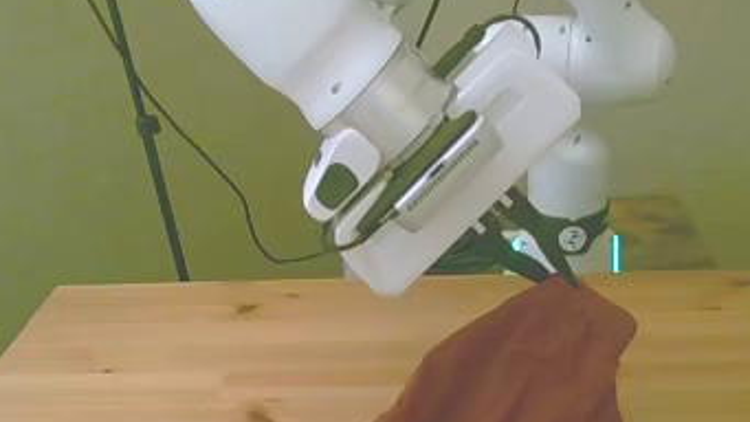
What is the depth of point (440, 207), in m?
0.614
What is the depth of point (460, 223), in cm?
62.1
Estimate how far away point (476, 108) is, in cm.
58.7
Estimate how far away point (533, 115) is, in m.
0.594
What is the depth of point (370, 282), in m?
0.629
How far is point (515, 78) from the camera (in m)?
0.581
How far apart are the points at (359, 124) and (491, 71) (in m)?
0.097
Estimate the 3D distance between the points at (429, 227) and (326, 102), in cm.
11.6
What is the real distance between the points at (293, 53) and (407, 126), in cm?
8.3
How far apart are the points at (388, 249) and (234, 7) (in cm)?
18.9
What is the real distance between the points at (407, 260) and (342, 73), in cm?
14.3
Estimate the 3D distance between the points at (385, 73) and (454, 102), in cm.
5.7
